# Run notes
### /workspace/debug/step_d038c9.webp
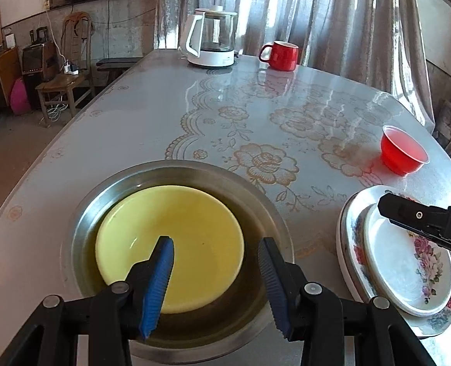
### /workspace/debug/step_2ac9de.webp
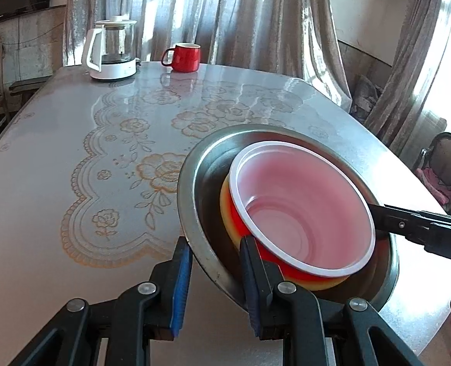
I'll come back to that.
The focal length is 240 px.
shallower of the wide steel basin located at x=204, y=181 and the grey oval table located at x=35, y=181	wide steel basin
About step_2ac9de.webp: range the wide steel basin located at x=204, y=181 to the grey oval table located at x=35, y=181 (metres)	0.267
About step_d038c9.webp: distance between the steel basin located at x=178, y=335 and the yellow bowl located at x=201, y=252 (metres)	0.081
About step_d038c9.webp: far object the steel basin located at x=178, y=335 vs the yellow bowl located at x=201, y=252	yellow bowl
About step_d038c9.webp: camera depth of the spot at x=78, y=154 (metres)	0.296
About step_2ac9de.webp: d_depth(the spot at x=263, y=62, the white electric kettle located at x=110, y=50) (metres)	1.219
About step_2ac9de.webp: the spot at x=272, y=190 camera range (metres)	0.195
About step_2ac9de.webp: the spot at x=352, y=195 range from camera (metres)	0.172
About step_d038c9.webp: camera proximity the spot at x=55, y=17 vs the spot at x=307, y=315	spot at x=307, y=315
